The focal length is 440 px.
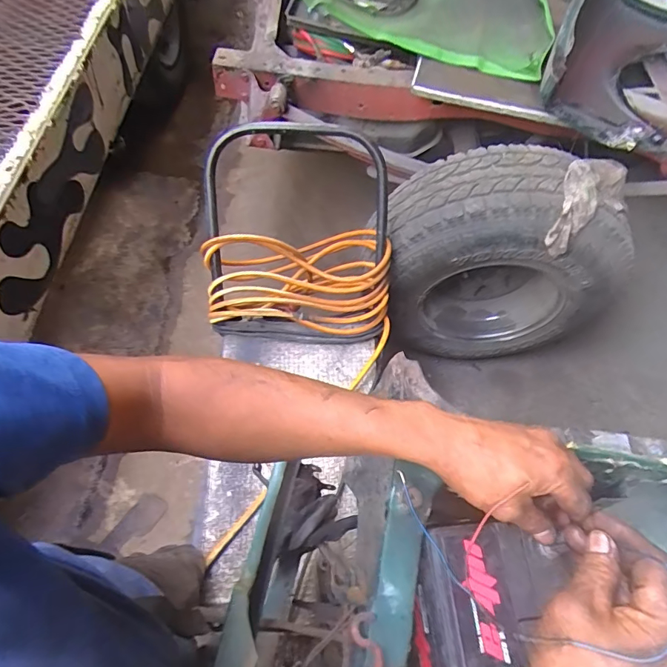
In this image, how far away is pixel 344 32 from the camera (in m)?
1.316

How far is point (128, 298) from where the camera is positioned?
160.3cm

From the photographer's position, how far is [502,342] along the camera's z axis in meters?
1.403

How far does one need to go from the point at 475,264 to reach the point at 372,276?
0.258m

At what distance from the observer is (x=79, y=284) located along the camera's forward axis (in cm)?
161.9

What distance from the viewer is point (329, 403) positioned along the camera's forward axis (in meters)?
0.349

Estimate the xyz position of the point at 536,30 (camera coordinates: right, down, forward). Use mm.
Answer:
(541, -806, 1174)

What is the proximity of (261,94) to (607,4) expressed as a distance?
119.3 cm

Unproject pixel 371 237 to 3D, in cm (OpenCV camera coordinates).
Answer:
(10.0, -25.0, 115.1)

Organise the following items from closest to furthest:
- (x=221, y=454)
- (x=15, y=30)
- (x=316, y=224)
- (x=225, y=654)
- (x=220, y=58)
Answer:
(x=221, y=454) → (x=225, y=654) → (x=15, y=30) → (x=220, y=58) → (x=316, y=224)

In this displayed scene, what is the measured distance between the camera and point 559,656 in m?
0.263

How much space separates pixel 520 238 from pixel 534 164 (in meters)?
0.177

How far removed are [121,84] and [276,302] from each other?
2.178ft

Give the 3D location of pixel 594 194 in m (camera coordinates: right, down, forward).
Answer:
(0.567, -0.302, 0.958)

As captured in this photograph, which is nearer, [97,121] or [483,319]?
[97,121]

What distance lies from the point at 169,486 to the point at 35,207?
0.840 metres

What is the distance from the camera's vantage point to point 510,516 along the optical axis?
0.334 meters

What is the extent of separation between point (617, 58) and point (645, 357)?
0.978 meters

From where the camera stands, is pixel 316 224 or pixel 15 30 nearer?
pixel 15 30

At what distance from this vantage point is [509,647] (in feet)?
1.149

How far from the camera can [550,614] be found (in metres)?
0.278

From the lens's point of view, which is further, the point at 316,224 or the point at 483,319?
the point at 316,224

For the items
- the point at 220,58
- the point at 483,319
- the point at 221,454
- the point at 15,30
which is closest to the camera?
the point at 221,454
